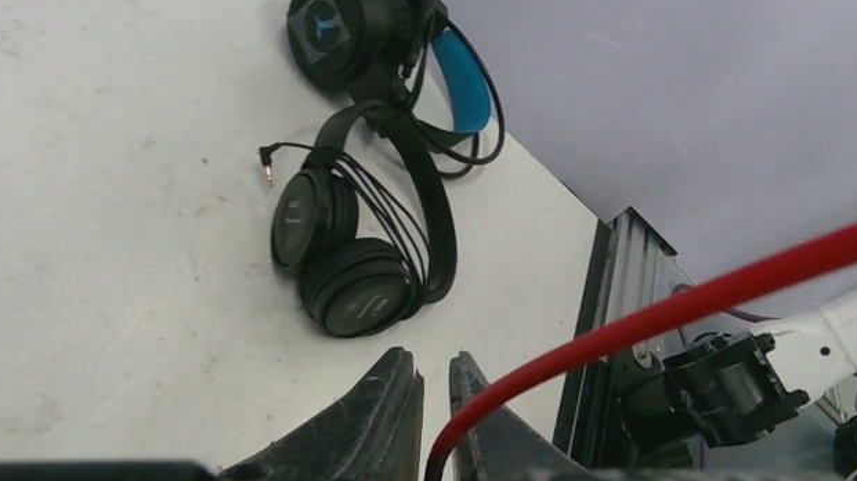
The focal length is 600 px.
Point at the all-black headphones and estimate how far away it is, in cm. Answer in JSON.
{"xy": [371, 278], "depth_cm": 36.3}
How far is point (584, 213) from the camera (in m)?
0.696
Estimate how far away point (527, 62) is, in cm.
67.9
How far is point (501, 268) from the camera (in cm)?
55.1
